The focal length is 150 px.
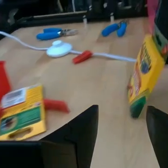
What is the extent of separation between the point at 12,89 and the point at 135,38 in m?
0.340

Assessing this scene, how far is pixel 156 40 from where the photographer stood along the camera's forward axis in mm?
176

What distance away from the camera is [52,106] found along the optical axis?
261mm

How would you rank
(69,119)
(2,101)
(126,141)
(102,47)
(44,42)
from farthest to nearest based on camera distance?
(44,42)
(102,47)
(2,101)
(69,119)
(126,141)

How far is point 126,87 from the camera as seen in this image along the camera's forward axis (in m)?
0.273

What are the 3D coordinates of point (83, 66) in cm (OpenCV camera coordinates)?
(0.1, -4.1, 36.1)

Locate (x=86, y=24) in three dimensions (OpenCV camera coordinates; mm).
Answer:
(10, -234, 606)

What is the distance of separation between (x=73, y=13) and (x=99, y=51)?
0.392m

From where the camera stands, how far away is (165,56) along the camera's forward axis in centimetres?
14.6

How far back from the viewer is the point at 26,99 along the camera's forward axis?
28.6cm

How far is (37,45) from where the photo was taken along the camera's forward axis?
520mm

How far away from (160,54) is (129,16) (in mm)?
484

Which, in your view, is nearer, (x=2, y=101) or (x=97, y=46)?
(x=2, y=101)

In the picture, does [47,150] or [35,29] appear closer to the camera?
[47,150]

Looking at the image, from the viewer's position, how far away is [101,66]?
13.61 inches

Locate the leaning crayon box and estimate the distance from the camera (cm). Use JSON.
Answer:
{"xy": [144, 74], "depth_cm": 18.1}

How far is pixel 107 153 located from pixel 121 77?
0.158m

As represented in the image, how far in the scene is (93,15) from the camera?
0.593 metres
